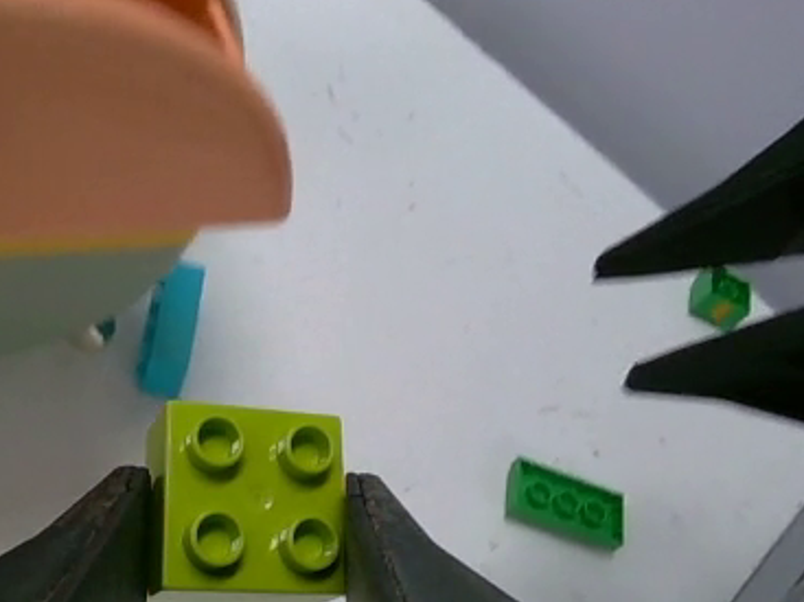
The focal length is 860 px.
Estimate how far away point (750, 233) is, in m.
0.263
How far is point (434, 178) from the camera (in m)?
0.586
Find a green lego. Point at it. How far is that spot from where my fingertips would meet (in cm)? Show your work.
Where the fingertips would meet: at (248, 492), depth ≈ 14.9 cm
Green lego: at (248, 480), depth ≈ 14.4 cm
Ahead = object depth − fingertip depth = 14.4 − 14.9 = -0.5 cm
Right of the fingertips ≈ 0.0 cm
Down from the fingertips ≈ -0.3 cm
Total distance = √(ahead² + right² + down²) = √((-0.5)² + 0.0² + (-0.3)²) = 0.6 cm
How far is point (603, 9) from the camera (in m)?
0.669
